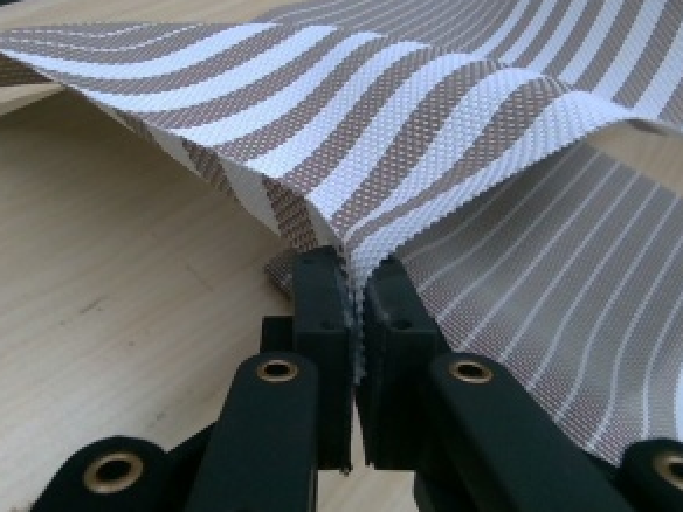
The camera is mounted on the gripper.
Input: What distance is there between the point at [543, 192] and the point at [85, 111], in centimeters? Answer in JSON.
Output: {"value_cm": 27}
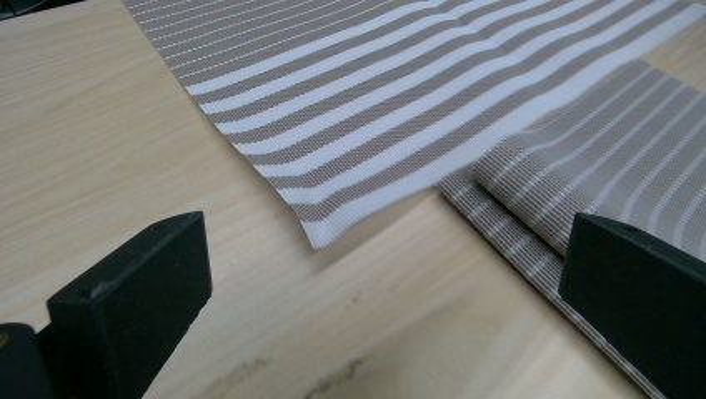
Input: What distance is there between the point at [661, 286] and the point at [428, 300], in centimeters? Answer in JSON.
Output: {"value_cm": 11}
